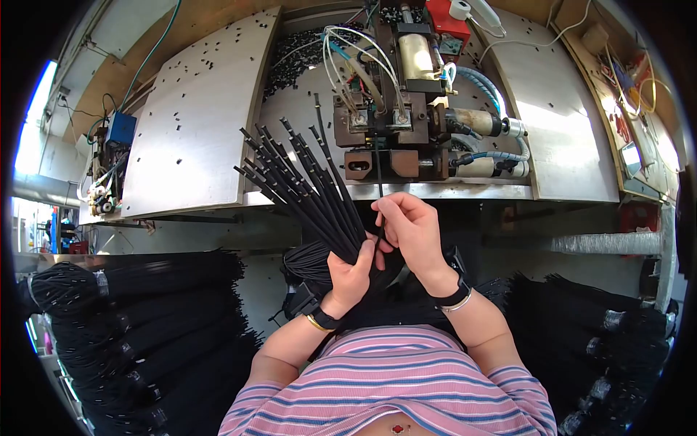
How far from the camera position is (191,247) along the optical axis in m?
1.208

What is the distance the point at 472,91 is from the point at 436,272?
43.7 centimetres

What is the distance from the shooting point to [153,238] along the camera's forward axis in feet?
3.920

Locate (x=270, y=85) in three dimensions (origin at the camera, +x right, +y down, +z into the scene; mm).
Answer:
(-214, -350, 462)

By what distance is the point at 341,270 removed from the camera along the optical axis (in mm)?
304

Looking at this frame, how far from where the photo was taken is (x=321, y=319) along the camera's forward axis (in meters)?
0.330

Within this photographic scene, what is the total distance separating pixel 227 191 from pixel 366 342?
35.3 cm

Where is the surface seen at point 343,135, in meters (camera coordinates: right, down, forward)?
(-0.014, -0.110, 0.267)

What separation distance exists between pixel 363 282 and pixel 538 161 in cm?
37.2

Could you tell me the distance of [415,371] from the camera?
21.2 cm

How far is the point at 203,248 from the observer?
1.186 meters

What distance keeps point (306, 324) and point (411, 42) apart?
47.3 centimetres

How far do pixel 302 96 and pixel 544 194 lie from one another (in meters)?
0.546

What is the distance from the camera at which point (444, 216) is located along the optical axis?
58.5 cm

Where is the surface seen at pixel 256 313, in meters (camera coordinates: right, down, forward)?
(-0.544, 0.503, 1.082)

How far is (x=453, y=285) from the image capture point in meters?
0.276

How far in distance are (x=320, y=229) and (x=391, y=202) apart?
3.73 inches

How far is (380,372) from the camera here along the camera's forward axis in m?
0.218
